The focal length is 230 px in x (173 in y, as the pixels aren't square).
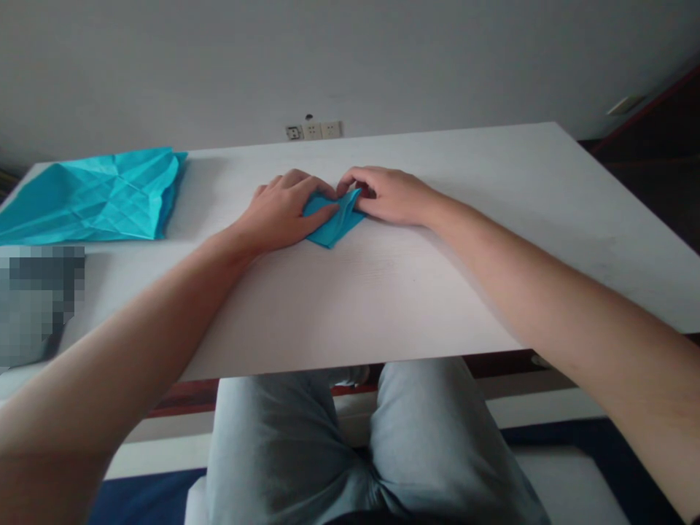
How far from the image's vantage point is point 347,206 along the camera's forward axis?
27.8 cm

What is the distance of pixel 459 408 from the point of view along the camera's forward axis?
0.330 meters

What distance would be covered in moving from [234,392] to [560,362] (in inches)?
17.19

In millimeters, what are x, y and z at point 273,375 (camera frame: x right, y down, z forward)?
(-132, 257, 378)

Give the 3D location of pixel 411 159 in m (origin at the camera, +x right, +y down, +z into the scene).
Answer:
(0.096, -0.213, 0.362)

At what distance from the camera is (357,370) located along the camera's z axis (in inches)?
27.33

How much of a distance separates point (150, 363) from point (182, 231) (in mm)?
206

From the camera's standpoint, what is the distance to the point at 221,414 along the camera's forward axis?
35.1 centimetres

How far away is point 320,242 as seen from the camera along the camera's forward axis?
10.72 inches

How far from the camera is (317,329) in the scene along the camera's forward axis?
22.4 cm

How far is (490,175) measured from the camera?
0.346 metres

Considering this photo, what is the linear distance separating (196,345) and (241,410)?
0.793 ft

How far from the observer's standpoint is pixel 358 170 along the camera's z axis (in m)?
0.280

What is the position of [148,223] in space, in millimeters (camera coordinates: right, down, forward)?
(-261, -68, 284)

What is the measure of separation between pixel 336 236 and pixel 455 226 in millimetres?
131

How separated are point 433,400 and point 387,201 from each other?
380 mm

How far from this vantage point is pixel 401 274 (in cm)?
25.7
